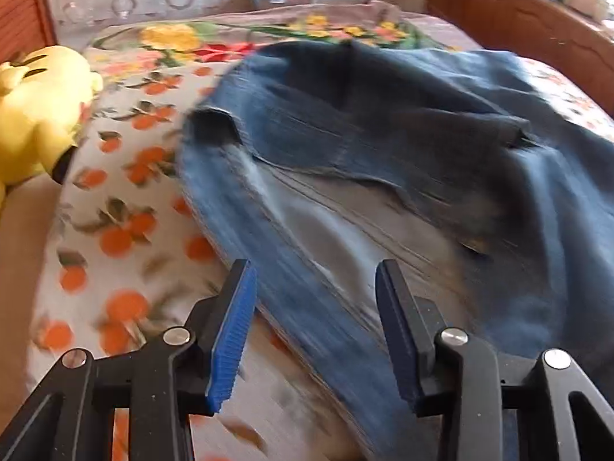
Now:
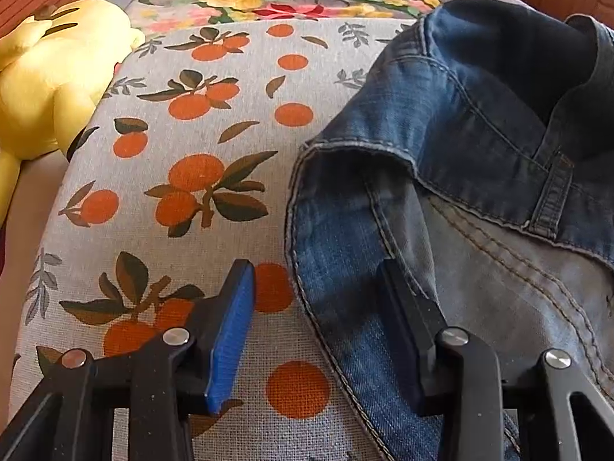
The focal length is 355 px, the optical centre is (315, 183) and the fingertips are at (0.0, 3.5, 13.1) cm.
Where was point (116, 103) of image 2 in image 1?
[98, 124]
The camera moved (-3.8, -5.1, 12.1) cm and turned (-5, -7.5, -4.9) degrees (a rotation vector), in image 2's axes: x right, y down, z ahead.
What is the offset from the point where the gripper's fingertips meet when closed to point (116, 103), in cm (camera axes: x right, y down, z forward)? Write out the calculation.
In image 1: (98, 124)
Lens distortion: too large to triangulate
Depth ≈ 19.9 cm
Right of the camera ≈ -12.9 cm
Down from the camera ≈ -5.1 cm
Offset = (right, down, depth) - fingertips = (-12.9, -5.1, 19.9) - (0.0, 3.5, 13.1) = (-12.9, -8.6, 6.8) cm
Would closing now pinch that exact spot? no
